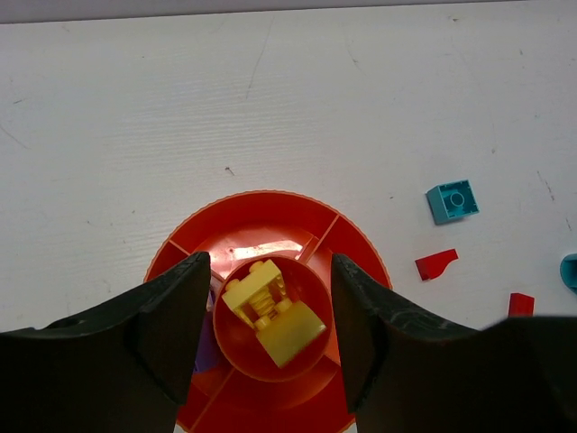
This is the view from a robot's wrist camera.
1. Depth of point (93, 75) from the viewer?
0.327 meters.
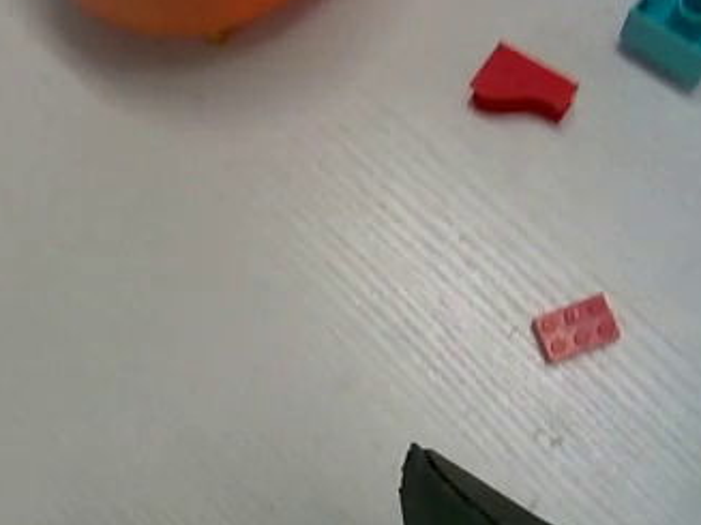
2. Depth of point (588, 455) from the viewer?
0.295 meters.
